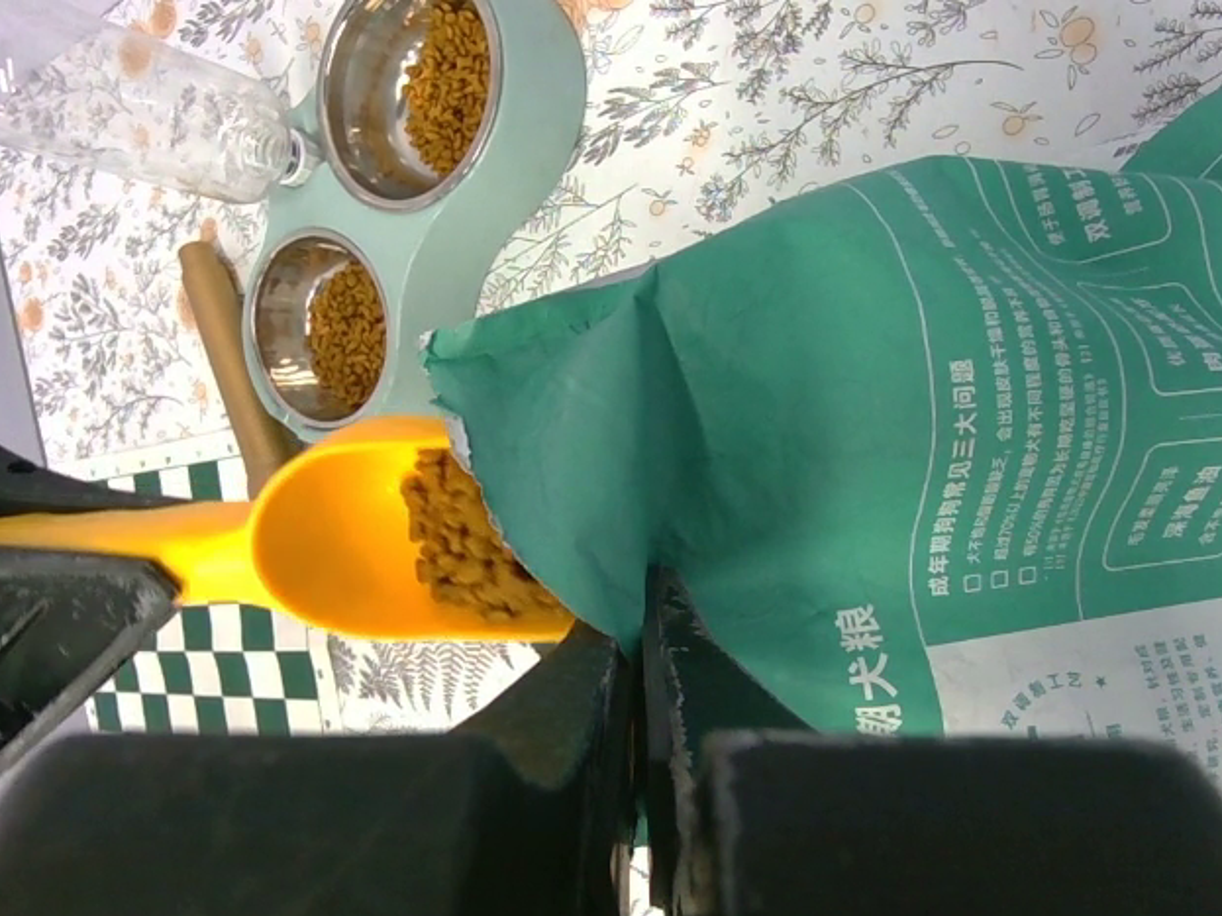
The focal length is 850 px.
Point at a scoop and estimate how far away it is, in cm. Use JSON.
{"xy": [305, 554], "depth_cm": 21.8}
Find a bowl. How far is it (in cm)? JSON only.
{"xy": [310, 254], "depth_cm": 51.8}
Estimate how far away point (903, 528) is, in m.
0.160
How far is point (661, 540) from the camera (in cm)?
14.0
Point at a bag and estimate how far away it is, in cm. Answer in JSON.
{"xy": [1015, 422], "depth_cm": 15.8}
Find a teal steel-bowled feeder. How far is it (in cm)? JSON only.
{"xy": [391, 216], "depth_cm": 47.5}
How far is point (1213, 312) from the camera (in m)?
0.189
